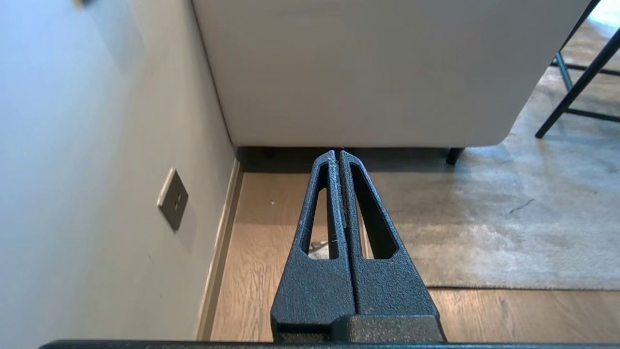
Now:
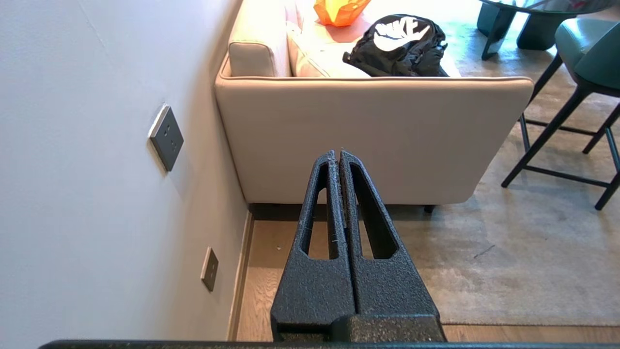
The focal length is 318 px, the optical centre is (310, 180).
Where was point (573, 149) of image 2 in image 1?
[615, 98]
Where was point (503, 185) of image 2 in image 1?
[538, 136]
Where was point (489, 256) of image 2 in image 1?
[528, 211]
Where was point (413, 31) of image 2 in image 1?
out of view
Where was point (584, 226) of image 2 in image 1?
out of view
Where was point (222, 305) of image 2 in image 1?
[195, 256]
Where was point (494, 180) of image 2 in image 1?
[526, 130]
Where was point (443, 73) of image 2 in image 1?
out of view
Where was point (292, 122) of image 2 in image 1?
[286, 15]
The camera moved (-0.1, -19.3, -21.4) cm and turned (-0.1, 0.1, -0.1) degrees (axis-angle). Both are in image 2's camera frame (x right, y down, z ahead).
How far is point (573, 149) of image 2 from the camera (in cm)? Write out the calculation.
Match in image 1: (615, 98)
Lens distortion: small
With the camera's turn undone = (615, 98) rotated by (0.1, -0.1, 0.1) degrees = (614, 98)
Parallax in y = 98 - 149 = -51 px
Pixels from centre = 98 - 180 = -82 px
Depth = (focal length * move down - pixels from centre * move ahead) / parallax = (318 * (-19.3) - (-82) * (-21.4)) / (-51) = (-6137.4 - 1754.8) / (-51) = -7892.2 / (-51) = 154.7 cm
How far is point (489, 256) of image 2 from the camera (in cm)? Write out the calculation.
Match in image 1: (528, 211)
Lens distortion: small
With the camera's turn undone = (528, 211) rotated by (0.1, -0.1, 0.1) degrees = (527, 211)
Parallax in y = 211 - 256 = -45 px
Pixels from centre = 211 - 180 = 31 px
Depth = (focal length * move down - pixels from centre * move ahead) / parallax = (318 * (-19.3) - 31 * (-21.4)) / (-45) = (-6137.4 - (-663.4)) / (-45) = -5474 / (-45) = 121.6 cm
